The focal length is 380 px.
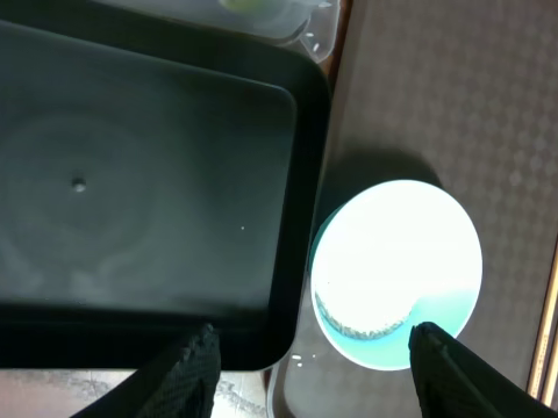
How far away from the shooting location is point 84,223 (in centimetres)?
23.4

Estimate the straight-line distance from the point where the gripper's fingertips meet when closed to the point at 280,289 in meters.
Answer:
0.161

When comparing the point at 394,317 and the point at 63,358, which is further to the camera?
the point at 394,317

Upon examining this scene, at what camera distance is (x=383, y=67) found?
0.267 metres

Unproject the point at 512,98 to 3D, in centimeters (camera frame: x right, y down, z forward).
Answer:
(19.1, -9.1, 29.3)

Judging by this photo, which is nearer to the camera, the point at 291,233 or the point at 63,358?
the point at 63,358

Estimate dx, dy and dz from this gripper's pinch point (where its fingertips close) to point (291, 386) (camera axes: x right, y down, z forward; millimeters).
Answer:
(1, 93, 174)

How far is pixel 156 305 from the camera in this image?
0.246 meters

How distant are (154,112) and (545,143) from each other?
0.311 metres

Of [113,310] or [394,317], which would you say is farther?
[394,317]

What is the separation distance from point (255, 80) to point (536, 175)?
0.813 feet

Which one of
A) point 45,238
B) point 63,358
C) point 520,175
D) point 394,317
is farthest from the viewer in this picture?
point 520,175

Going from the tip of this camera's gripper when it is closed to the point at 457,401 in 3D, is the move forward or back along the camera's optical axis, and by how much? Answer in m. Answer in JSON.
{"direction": "back", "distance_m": 0.036}

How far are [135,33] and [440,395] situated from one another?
226 millimetres

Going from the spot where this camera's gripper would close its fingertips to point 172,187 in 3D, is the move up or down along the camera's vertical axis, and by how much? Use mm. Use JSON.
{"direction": "up", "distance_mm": 47}

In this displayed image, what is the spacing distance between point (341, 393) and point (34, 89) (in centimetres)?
28.0

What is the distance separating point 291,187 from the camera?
0.256m

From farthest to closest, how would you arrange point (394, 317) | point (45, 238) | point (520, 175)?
point (520, 175)
point (394, 317)
point (45, 238)

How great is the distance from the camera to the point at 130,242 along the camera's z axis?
0.240m

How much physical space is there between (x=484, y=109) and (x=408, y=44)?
8.2 centimetres

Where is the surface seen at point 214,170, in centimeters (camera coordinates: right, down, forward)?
(-4.1, -2.5, 24.8)

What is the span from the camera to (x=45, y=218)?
0.754ft

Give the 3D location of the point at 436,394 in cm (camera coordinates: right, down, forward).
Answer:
(3.1, 3.6, 7.1)

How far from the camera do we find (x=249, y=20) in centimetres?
23.8

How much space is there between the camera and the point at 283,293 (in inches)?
9.90

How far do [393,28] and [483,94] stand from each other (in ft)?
0.299

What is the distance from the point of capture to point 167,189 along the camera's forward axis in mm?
243
